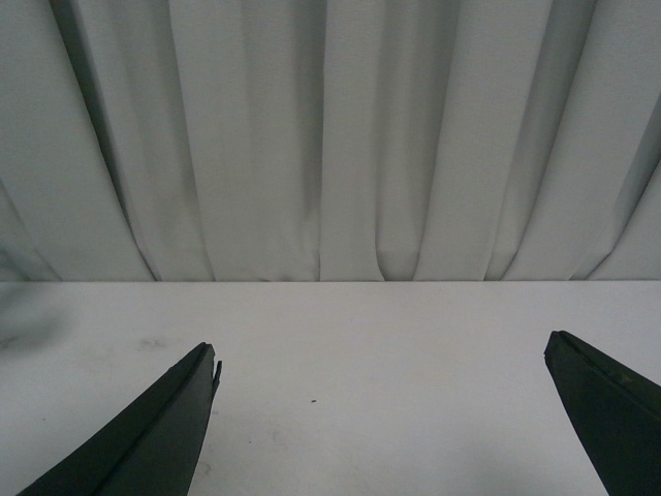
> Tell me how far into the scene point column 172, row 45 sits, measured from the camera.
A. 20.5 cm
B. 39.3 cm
B. 39.3 cm
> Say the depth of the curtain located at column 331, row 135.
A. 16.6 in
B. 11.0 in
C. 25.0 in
A. 16.6 in
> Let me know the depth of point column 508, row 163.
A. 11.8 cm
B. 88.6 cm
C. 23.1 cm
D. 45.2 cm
D. 45.2 cm
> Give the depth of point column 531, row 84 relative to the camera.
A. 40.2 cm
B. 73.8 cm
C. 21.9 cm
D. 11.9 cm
A. 40.2 cm
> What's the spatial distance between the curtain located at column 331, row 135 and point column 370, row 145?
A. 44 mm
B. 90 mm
A. 44 mm
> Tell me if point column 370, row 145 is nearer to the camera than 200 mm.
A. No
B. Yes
A. No
